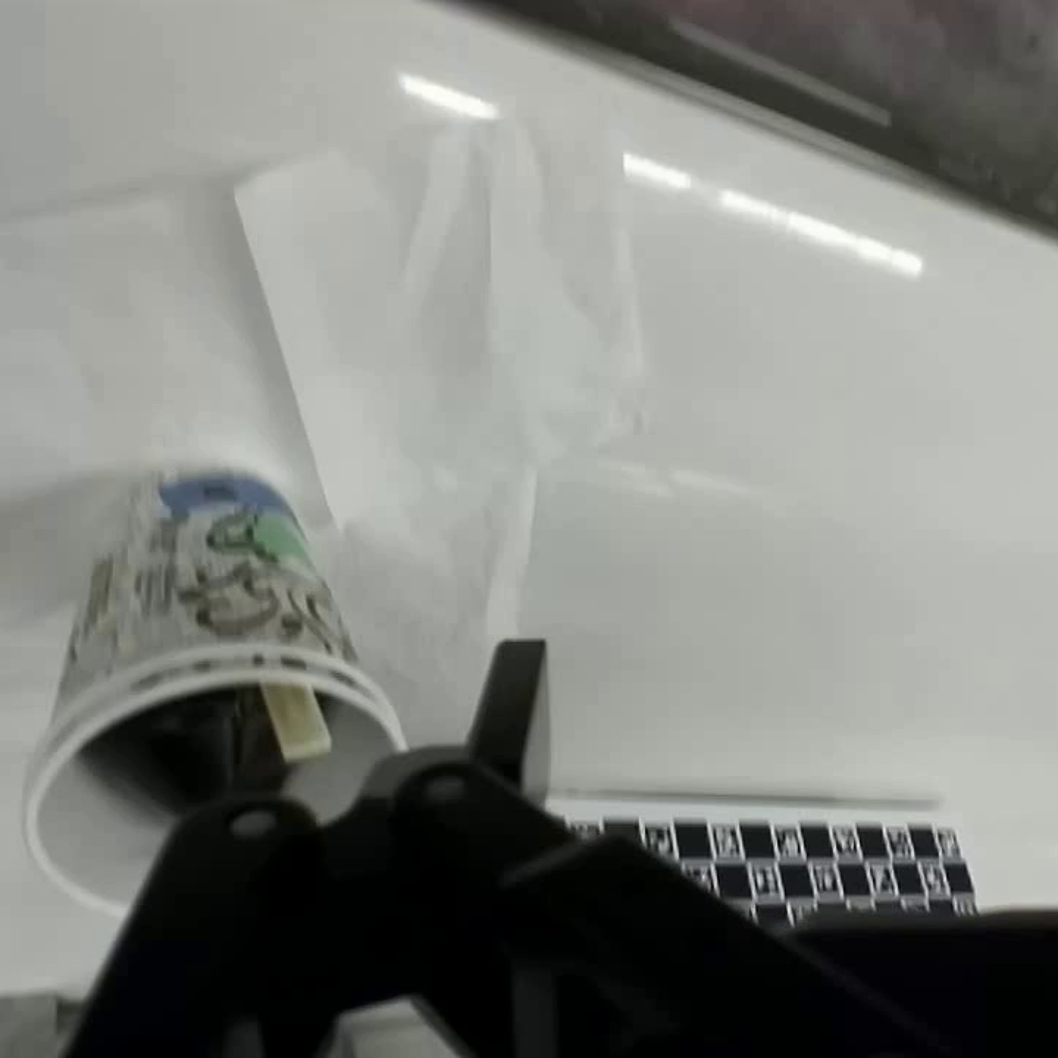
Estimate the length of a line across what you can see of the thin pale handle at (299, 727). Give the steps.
Real size ~ 1.9 cm
Opposite edges: (285, 683), (310, 760)
Apparent size = sqrt((310 - 285)**2 + (760 - 683)**2) = 81 px
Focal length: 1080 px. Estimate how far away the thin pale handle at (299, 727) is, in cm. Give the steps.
Distance from the camera = focal length * real size / apparent size = 1080 * 1.9 / 81 = 25.3 cm
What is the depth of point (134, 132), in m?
0.28
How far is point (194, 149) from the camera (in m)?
0.29
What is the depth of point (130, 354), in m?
0.32
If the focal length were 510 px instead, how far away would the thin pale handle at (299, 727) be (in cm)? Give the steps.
Distance from the camera = focal length * real size / apparent size = 510 * 1.9 / 81 = 12.0 cm
